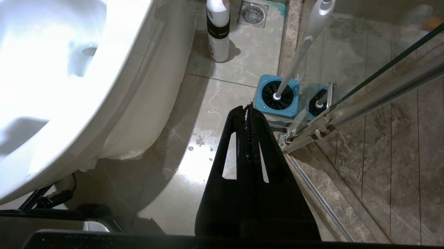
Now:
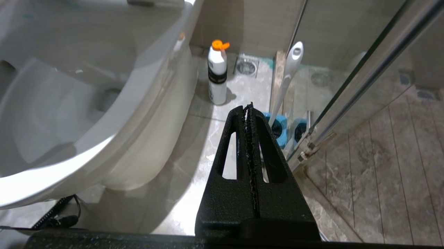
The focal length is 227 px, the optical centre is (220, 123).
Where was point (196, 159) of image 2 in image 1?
[195, 125]
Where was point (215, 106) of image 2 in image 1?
[216, 64]
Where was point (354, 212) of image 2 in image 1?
[363, 183]
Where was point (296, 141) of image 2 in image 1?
[311, 114]
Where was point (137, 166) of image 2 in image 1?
[129, 138]
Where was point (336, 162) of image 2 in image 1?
[349, 129]
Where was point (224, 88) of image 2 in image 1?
[227, 42]
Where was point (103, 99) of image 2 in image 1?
[83, 61]
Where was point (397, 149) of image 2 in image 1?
[419, 115]
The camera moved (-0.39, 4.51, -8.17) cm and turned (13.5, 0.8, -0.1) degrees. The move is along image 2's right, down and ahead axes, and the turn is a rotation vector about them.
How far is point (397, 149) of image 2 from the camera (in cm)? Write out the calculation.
In image 1: (419, 115)
Lens distortion: small
Without the rotation = (419, 115) rotated by (-13.5, -0.8, 0.1) degrees = (417, 169)
Shift in x = 417 − 397 = 20 px
Pixels from centre = 417 − 220 = 197 px
Depth = (focal length × move right − pixels from centre × move ahead) / shift = (227 × (-0.39) − 197 × (-8.17)) / 20 = (-88.53 − (-1609.49)) / 20 = 1520.96 / 20 = 76.0 cm
